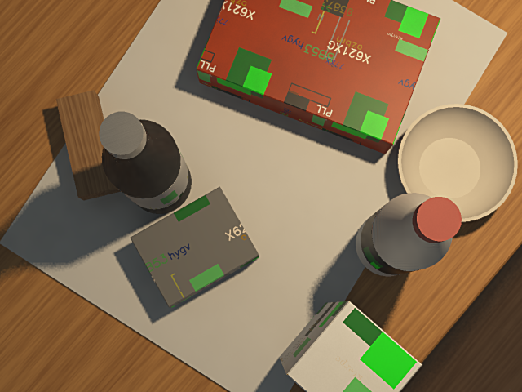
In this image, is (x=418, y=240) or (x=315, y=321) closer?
(x=418, y=240)

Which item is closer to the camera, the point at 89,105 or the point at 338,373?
the point at 338,373

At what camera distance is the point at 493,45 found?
32.66 inches

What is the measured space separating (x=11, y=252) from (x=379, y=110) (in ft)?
1.199

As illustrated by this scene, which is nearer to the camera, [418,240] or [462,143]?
[418,240]

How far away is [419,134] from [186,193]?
22.4cm

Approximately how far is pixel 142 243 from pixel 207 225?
2.38 inches

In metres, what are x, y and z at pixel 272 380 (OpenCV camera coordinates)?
(0.010, 0.168, 0.788)

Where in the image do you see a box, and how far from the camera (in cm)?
[194, 247], 76.9 cm

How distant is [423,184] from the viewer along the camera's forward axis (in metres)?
0.807

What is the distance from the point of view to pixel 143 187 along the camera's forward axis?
661mm

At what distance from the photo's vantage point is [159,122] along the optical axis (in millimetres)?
819

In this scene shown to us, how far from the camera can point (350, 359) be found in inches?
22.98

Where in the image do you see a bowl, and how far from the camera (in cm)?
(459, 158), 81.1 cm

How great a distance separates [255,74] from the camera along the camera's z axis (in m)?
0.775

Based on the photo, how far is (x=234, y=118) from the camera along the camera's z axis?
2.689 ft

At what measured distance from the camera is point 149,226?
0.771 m

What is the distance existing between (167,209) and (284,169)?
11.7cm

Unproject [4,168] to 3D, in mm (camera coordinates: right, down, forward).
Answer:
(-243, -26, 815)
